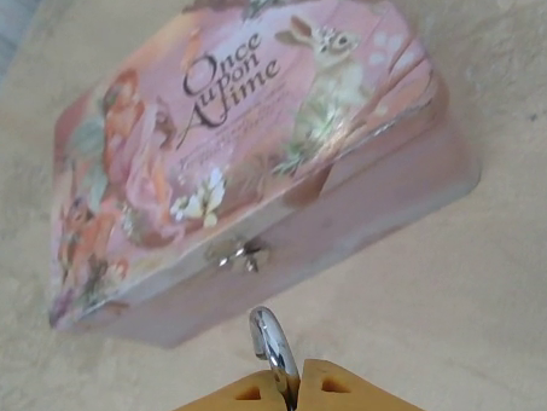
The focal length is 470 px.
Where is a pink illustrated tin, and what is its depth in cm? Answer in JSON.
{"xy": [220, 166], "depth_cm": 23.5}
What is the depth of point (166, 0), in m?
0.51
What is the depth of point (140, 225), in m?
0.25
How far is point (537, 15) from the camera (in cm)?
27.0
